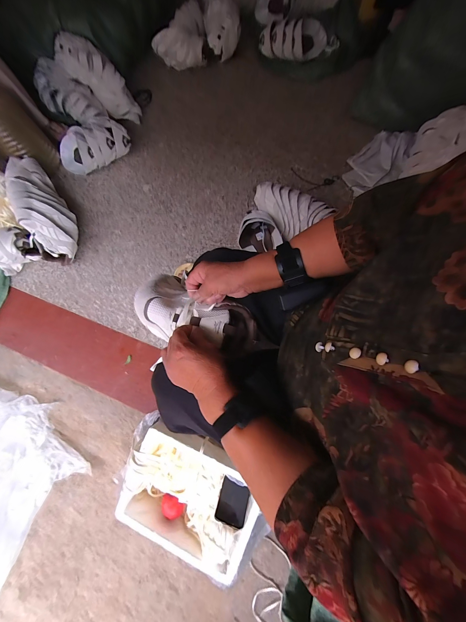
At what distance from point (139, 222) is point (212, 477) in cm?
97.7

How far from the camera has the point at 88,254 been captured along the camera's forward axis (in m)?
1.01

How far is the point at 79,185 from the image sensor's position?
1.12m

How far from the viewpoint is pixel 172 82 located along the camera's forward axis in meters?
1.26

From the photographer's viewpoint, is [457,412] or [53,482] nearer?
[457,412]

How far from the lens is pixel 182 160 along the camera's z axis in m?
1.11

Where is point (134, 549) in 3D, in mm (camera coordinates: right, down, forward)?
(-310, 754, 766)

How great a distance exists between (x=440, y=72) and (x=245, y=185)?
654mm

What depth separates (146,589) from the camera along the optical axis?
74.1 centimetres

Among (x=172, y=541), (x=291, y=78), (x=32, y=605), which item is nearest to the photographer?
(x=172, y=541)

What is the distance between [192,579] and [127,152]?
163.3 cm

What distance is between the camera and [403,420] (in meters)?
0.17

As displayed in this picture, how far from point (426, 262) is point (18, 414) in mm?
1170

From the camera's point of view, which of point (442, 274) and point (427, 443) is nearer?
point (427, 443)

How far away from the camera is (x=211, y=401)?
0.32m

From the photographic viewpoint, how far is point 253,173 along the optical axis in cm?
105.3

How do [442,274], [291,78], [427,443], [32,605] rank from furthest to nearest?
[291,78], [32,605], [442,274], [427,443]

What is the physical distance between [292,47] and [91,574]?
222.9 cm

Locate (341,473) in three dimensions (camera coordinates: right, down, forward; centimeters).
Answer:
(8.8, 13.2, 19.7)

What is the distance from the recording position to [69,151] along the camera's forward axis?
3.650 ft

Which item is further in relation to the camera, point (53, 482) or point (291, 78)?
point (291, 78)

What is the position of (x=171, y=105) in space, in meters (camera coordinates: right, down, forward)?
(-0.308, -1.032, 1.215)

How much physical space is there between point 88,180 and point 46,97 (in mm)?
501
